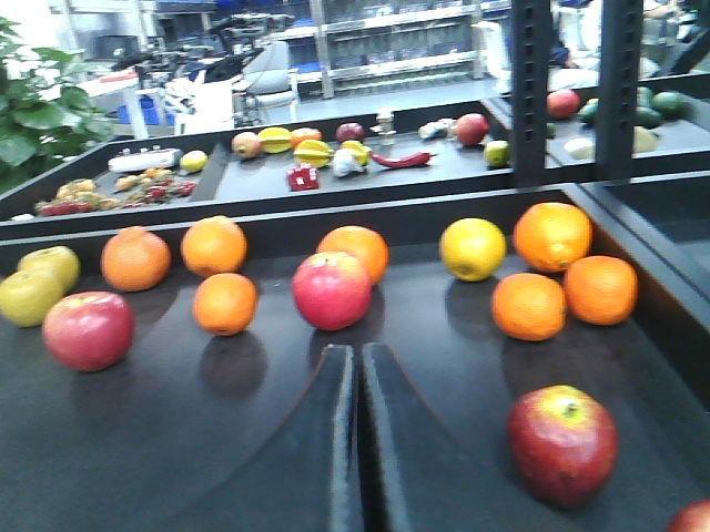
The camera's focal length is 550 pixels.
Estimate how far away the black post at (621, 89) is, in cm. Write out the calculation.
Actual span ≈ 5.1 cm
Endpoints: (599, 88), (635, 90)
Span in pixels = √((635 - 599)² + (90 - 88)²) = 36 px
Distance from the camera = focal length · actual span / span in pixels = 550 · 5.1 / 36 = 77.9 cm
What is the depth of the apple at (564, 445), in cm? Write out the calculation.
Actual span ≈ 7.1 cm
Endpoints: (515, 460), (615, 431)
Span in pixels = √((615 - 515)² + (460 - 431)²) = 104 px
Distance from the camera = focal length · actual span / span in pixels = 550 · 7.1 / 104 = 37.5 cm
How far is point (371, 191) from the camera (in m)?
0.97
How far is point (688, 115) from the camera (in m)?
1.35
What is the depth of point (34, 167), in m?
2.26
